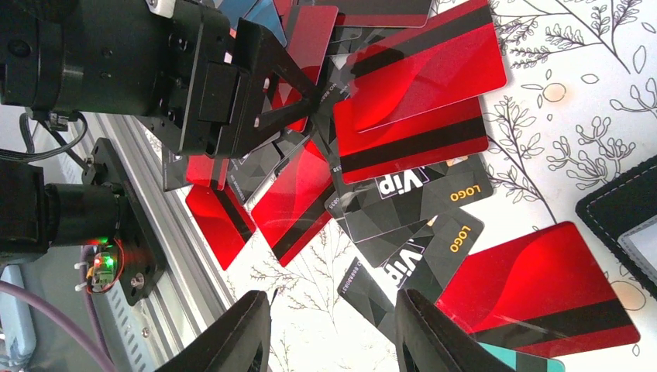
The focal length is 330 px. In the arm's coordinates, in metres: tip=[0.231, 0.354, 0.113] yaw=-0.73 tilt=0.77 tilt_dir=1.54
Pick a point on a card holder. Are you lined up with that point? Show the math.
Card holder: at (620, 209)
Going straight down, the gripper lands at: (437, 269)
Gap right in the picture ≈ 0.077 m
Gap up in the picture ≈ 0.029 m
Picture right, in the arm's axes = (cos(yaw), sin(yaw)) = (cos(-0.73), sin(-0.73)) = (0.745, -0.667)
Picture up, in the arm's axes = (-sin(yaw), cos(yaw)) = (0.667, 0.745)
Move = gap right × picture right + gap up × picture up = 0.077 × (0.745, -0.667) + 0.029 × (0.667, 0.745) = (0.077, -0.030) m
Target = tip + move = (0.231, 0.354) + (0.077, -0.030) = (0.308, 0.324) m
Distance to move = √(0.077² + (-0.030)²) = 0.083 m
Lined up (within 0.02 m)? 0.083 ≥ 0.02, so no
